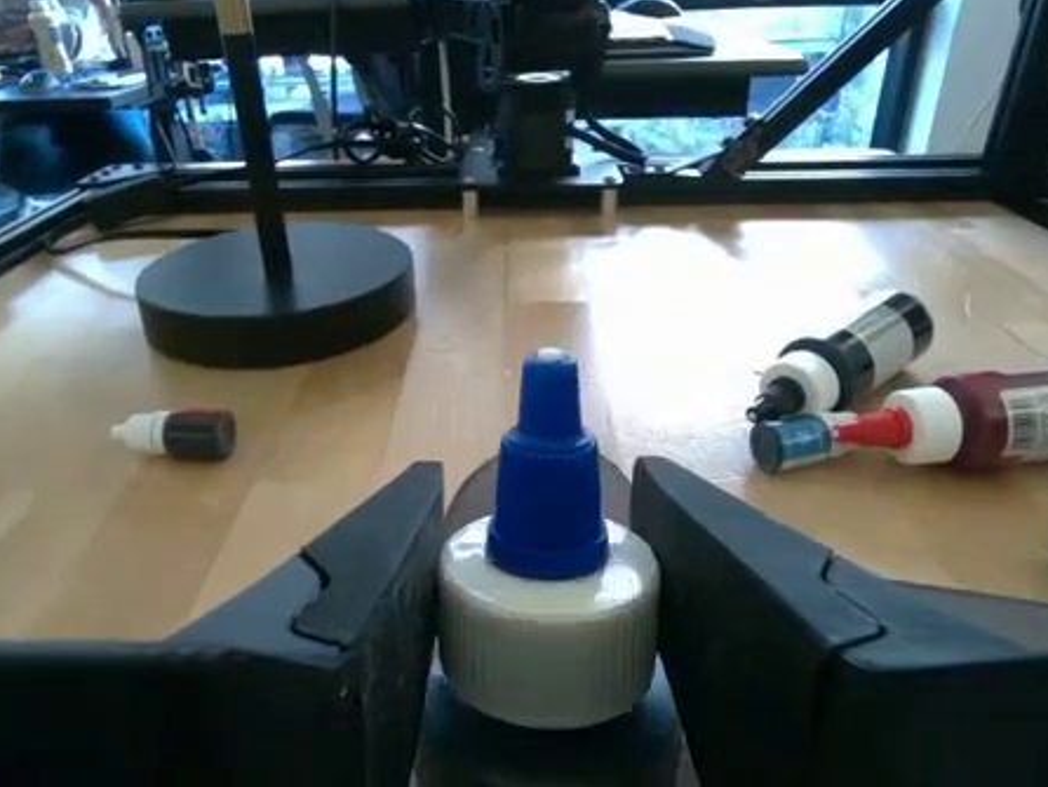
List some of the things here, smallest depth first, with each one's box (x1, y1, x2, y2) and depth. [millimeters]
1. small black white vial: [750, 413, 855, 475]; 282 mm
2. small black white vial: [110, 409, 237, 463]; 304 mm
3. round black stand: [136, 223, 416, 369]; 389 mm

